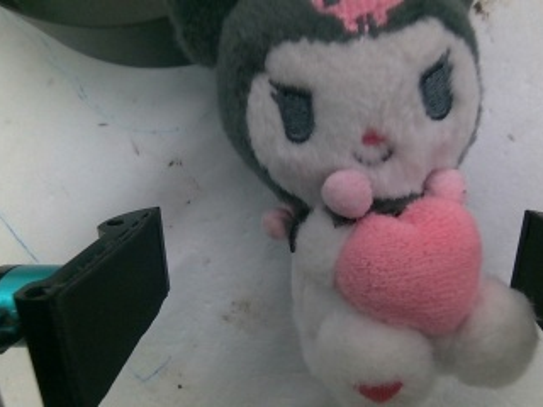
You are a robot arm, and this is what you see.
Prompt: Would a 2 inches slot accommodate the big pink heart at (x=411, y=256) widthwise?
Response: yes

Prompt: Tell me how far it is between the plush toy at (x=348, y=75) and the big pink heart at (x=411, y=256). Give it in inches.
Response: 1.4 inches

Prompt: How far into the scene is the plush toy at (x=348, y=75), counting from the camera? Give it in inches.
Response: 2.7 inches

